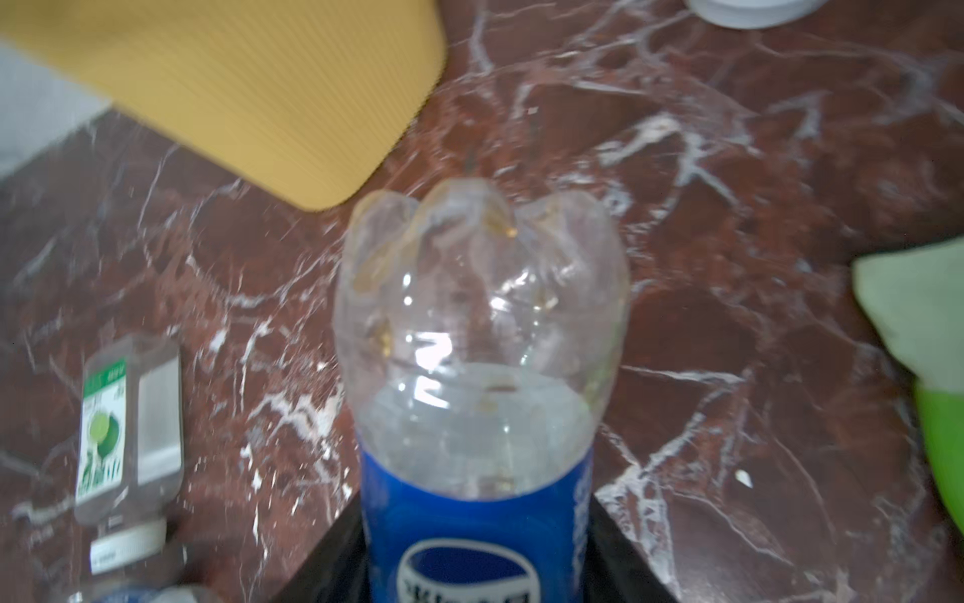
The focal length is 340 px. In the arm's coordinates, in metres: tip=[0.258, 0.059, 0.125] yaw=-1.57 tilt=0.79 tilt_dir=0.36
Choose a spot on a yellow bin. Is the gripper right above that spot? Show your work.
Yellow bin: at (289, 86)
Where the gripper would land: (465, 498)
Gap right in the image ~ -0.120 m
Gap up in the image ~ 0.195 m
Image right, in the arm's axes = (cos(yaw), sin(yaw)) = (cos(-1.57), sin(-1.57)) = (0.001, -1.000)
Image up, in the arm's axes = (-sin(yaw), cos(yaw)) = (1.000, 0.001)
Move = gap right * image right + gap up * image up = -0.120 * (0.001, -1.000) + 0.195 * (1.000, 0.001) = (0.195, 0.120) m
Goal = tip + move = (0.258, 0.059) + (0.195, 0.120) = (0.453, 0.179) m
Distance to move = sqrt(0.195**2 + 0.120**2) = 0.229 m
Lined up (within 0.02 m)? 0.229 >= 0.02, so no
